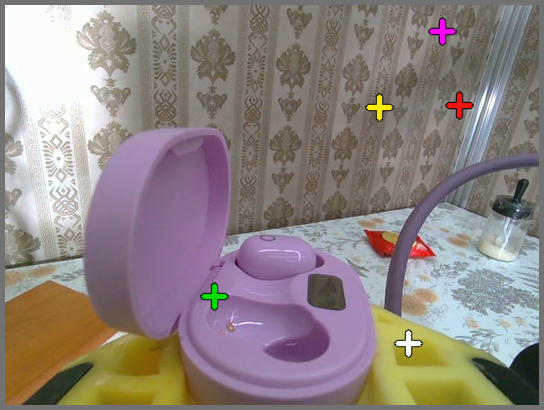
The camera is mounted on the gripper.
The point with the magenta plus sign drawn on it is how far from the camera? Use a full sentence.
The estimated depth of the point with the magenta plus sign drawn on it from the camera is 682 millimeters.
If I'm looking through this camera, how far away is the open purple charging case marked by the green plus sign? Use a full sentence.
The open purple charging case marked by the green plus sign has a depth from the camera of 70 millimeters.
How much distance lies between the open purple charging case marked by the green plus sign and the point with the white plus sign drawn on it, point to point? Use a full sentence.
The distance of the open purple charging case marked by the green plus sign from the point with the white plus sign drawn on it is about 42 millimeters.
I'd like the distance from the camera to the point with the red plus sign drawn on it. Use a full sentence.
The point with the red plus sign drawn on it is at a depth of 799 millimeters.
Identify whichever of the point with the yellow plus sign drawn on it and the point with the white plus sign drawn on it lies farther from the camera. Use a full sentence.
Of the point with the yellow plus sign drawn on it and the point with the white plus sign drawn on it, the more remote from the camera is the point with the yellow plus sign drawn on it.
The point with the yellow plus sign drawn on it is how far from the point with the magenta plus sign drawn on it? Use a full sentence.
Between the point with the magenta plus sign drawn on it and the point with the yellow plus sign drawn on it, the distance is 212 millimeters.
